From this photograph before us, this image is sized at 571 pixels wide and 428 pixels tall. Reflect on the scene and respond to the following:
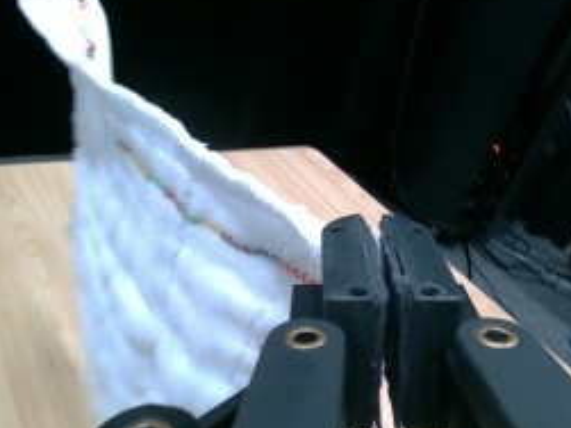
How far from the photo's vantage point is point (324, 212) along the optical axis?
26.69 inches

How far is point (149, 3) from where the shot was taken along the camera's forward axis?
1.17 meters

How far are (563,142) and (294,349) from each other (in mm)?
1984

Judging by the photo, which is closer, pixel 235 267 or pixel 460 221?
pixel 235 267

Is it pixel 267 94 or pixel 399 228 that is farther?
pixel 267 94

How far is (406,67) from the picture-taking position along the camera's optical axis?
160.0 centimetres

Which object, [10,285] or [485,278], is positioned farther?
[485,278]

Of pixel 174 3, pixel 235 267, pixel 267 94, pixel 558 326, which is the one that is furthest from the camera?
pixel 558 326

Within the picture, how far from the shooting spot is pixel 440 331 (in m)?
0.07

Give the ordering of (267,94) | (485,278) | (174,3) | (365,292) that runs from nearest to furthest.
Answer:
(365,292)
(174,3)
(267,94)
(485,278)

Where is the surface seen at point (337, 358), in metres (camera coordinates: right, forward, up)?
(0.007, 0.065, -0.019)

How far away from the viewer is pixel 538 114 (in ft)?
5.38

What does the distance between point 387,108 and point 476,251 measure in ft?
2.35

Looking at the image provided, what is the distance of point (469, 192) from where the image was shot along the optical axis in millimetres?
1733

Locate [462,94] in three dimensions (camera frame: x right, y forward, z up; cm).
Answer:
(58.6, 158.6, 39.4)

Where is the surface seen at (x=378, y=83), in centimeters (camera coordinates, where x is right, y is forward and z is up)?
(30.6, 159.6, 42.6)

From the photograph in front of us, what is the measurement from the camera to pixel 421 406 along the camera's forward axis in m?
0.08

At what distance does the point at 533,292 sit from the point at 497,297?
0.20 metres

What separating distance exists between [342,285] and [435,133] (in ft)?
5.65

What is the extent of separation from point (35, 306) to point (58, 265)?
2.14 inches

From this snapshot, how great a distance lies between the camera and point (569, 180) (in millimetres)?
1872

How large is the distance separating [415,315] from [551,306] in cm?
196.1

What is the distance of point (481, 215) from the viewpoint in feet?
6.24
